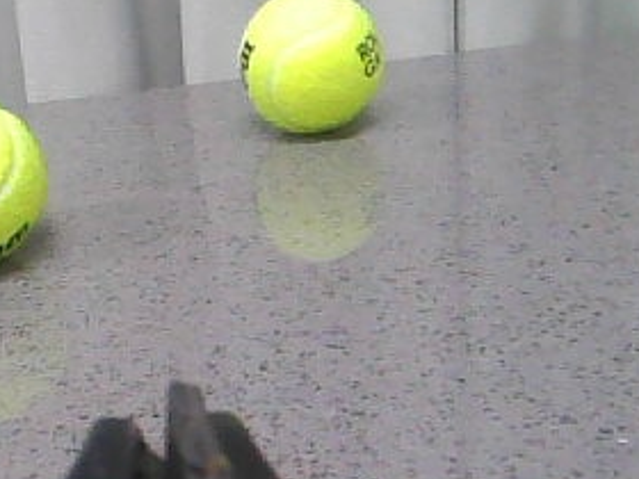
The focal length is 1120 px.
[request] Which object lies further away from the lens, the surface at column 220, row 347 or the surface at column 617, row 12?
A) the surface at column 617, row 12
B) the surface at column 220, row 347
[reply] A
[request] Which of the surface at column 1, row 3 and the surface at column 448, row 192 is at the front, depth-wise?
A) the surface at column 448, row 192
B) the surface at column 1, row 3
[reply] A
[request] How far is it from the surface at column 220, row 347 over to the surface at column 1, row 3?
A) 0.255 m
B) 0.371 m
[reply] B
